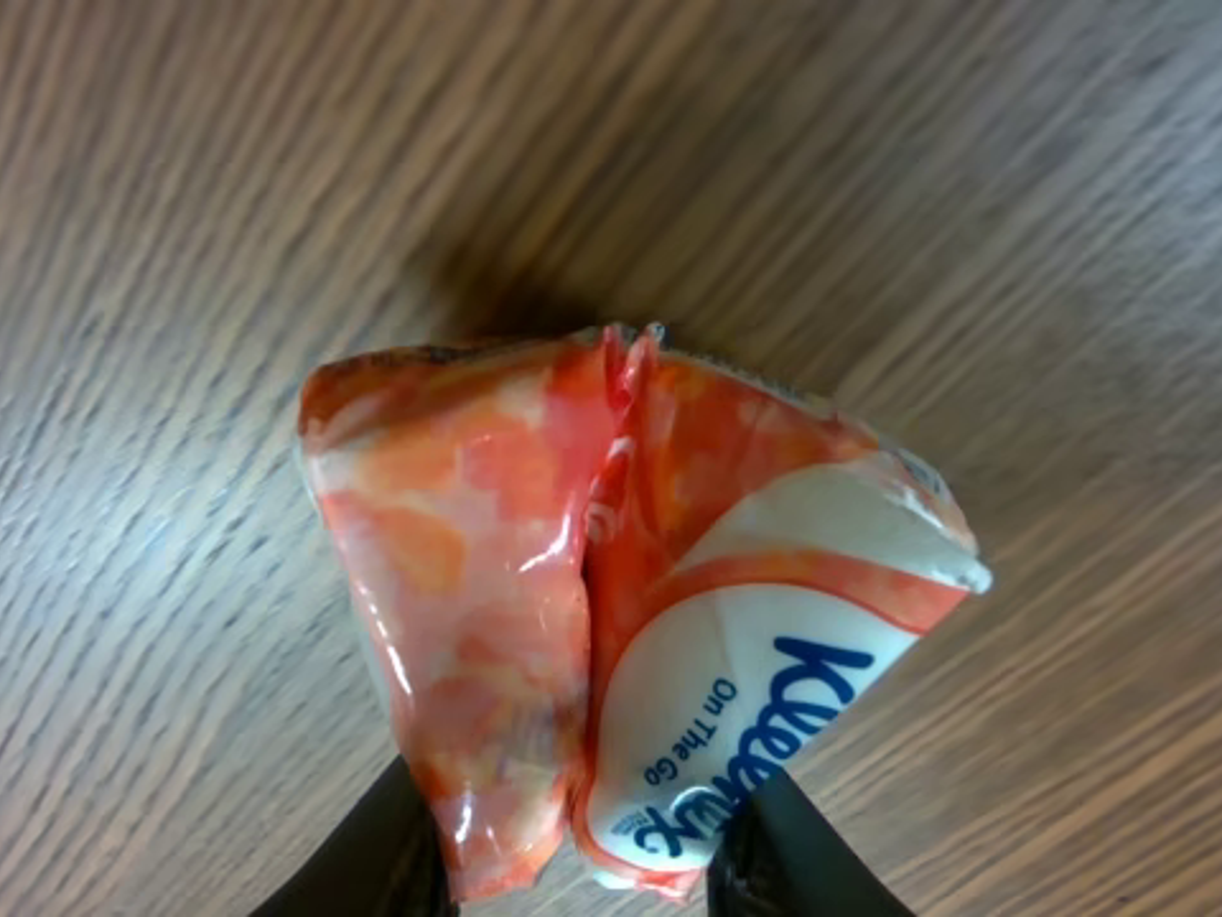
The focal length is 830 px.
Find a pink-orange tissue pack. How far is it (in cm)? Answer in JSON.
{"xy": [653, 551], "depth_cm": 7.4}
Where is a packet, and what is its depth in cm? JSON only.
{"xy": [782, 551], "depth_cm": 6.9}
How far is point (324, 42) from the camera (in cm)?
8.4
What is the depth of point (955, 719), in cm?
12.6
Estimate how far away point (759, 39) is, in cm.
8.3
